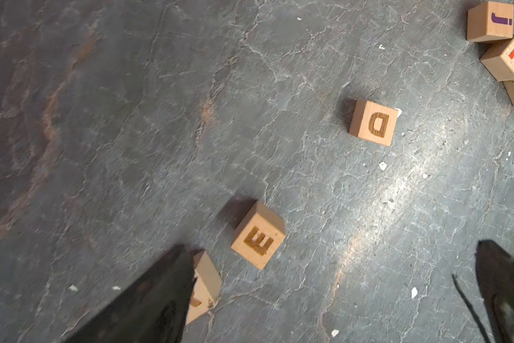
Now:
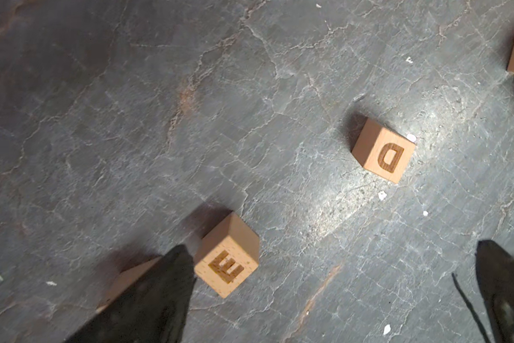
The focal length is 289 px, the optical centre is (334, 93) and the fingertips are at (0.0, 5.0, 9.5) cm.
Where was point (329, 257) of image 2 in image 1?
[348, 230]
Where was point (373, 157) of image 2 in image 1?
[364, 127]
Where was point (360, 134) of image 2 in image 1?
[353, 115]
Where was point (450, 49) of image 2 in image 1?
[414, 32]
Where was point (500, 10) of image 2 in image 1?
out of view
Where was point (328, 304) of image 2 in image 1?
[355, 274]
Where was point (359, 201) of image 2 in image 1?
[364, 174]
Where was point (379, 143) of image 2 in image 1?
[367, 114]
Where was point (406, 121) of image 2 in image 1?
[390, 98]
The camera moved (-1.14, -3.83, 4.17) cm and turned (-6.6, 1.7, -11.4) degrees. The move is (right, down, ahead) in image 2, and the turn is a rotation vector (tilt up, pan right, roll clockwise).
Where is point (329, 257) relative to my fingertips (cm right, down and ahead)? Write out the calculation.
Same point in image 1: (348, 230)
Lens distortion: small
Without the rotation = (348, 230) rotated by (6.6, -1.7, 11.4) degrees = (316, 191)
Disparity in y = 191 - 257 = -66 px
Pixels from centre = 191 - 93 = 98 px
Depth = (focal length * move down - pixels from centre * move ahead) / disparity = (289 * (-3.83) - 98 * 4.17) / (-66) = (-1106.87 - 408.66) / (-66) = -1515.53 / (-66) = 23.0 cm
Right of the camera: about -0.4 cm
Down from the camera: about 12.3 cm
From the fingertips = (right, down, depth) - fingertips = (-0.4, 12.3, 23.0) - (0.0, 5.0, 9.5) = (-0.4, 7.3, 13.5) cm
Would closing now pinch that exact spot? no
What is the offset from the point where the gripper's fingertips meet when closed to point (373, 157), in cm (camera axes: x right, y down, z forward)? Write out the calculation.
Same point in image 1: (364, 127)
Lens distortion: small
Without the rotation = (364, 127) rotated by (6.6, -1.7, 11.4) degrees = (351, 98)
Disparity in y = 98 - 157 = -59 px
Pixels from centre = 98 - 93 = 5 px
Depth = (focal length * move down - pixels from centre * move ahead) / disparity = (289 * (-3.83) - 5 * 4.17) / (-59) = (-1106.87 - 20.85) / (-59) = -1127.72 / (-59) = 19.1 cm
Right of the camera: about 2.6 cm
Down from the camera: about 4.0 cm
From the fingertips = (right, down, depth) - fingertips = (2.6, 4.0, 19.1) - (0.0, 5.0, 9.5) = (2.6, -1.0, 9.6) cm
Would closing now pinch that exact spot? no
